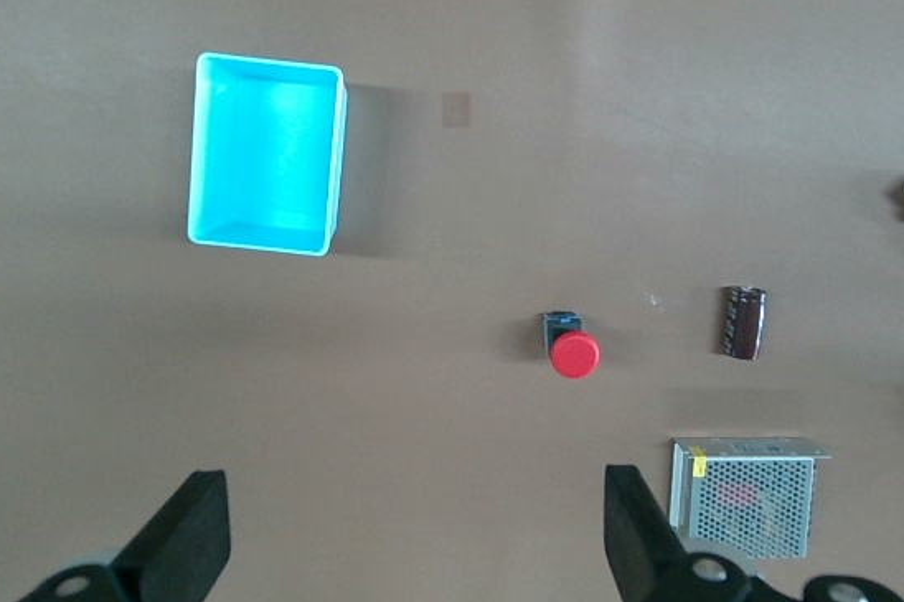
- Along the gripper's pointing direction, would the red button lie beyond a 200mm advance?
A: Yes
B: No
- A
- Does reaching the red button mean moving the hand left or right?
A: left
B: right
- B
